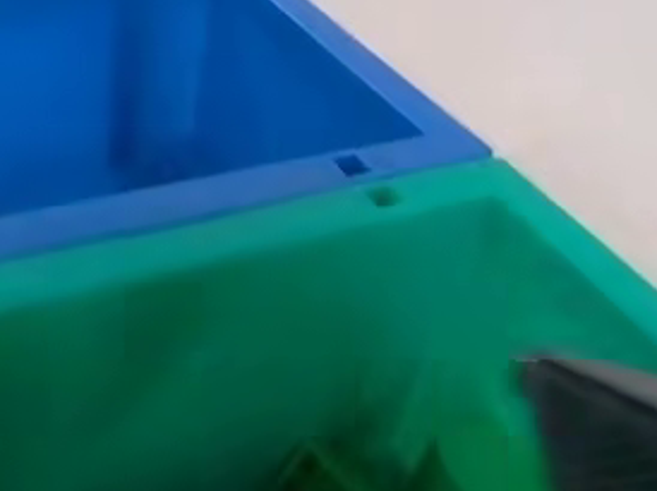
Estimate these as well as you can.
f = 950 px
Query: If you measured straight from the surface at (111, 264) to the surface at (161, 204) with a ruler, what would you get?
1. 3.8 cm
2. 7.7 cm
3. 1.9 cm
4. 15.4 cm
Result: 3
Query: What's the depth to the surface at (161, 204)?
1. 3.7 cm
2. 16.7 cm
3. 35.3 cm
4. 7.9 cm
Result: 2
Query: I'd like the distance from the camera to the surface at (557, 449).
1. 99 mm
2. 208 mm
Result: 1
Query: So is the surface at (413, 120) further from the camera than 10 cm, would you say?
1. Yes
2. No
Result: 1
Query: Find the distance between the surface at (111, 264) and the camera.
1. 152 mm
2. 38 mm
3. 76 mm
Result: 1
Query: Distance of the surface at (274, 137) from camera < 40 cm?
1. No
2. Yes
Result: 2
